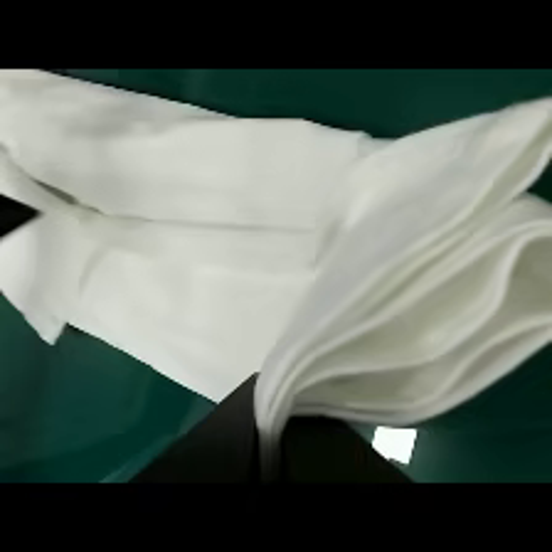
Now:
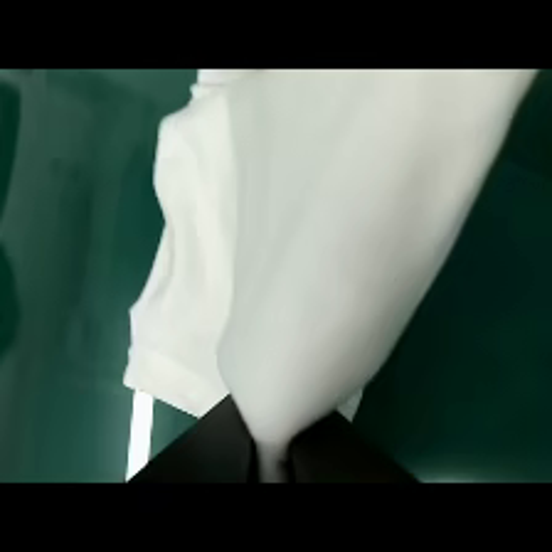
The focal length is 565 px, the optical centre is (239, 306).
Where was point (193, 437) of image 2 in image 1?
on the gripper
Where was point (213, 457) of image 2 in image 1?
on the gripper
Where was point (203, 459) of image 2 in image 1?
on the gripper
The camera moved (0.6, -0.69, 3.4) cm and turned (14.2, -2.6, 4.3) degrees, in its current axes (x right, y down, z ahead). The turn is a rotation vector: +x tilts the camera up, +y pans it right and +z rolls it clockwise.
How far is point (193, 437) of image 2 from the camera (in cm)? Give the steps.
Match in image 1: it moves with the camera, so can't triangulate
Depth ≈ 12.2 cm
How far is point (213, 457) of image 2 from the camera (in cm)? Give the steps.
Match in image 1: it moves with the camera, so can't triangulate
Depth ≈ 11.3 cm
